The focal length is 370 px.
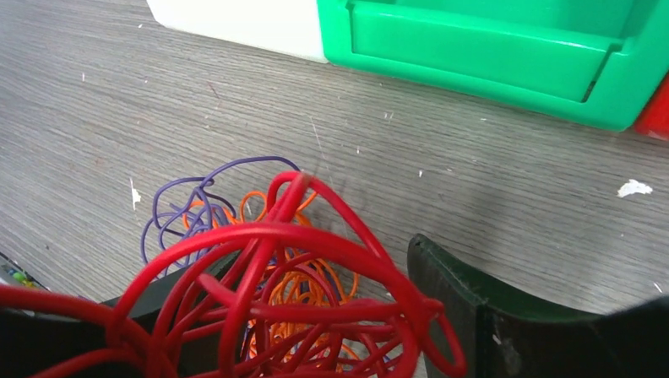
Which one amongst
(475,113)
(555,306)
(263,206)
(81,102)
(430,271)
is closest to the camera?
(555,306)

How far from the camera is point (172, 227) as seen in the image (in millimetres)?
237

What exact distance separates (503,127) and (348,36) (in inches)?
3.09

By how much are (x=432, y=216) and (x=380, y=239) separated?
2.7cm

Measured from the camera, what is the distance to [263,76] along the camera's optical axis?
0.220 m

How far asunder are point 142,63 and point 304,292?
0.209 meters

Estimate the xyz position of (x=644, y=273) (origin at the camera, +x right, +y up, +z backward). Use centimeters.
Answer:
(11.7, -3.2, -13.4)

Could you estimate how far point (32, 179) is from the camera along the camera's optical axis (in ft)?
1.024

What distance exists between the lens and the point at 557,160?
151 millimetres

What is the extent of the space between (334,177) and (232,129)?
0.251ft

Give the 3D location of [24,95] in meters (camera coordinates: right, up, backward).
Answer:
(-0.278, 0.084, -0.331)

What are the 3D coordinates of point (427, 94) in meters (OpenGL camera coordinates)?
(0.045, 0.046, -0.177)

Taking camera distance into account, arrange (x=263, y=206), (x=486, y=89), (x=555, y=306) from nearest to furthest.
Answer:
(x=555, y=306) < (x=486, y=89) < (x=263, y=206)

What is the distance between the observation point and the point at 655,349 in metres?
0.037

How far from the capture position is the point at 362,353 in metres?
0.174

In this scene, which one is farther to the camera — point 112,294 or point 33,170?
point 33,170

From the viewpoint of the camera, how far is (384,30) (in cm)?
14.4

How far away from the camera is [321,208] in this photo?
0.638ft

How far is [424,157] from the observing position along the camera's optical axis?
0.174m

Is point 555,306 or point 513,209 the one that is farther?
point 513,209

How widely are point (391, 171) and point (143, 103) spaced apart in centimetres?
19.2

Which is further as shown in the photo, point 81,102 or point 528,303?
point 81,102

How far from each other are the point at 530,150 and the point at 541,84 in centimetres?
3.9
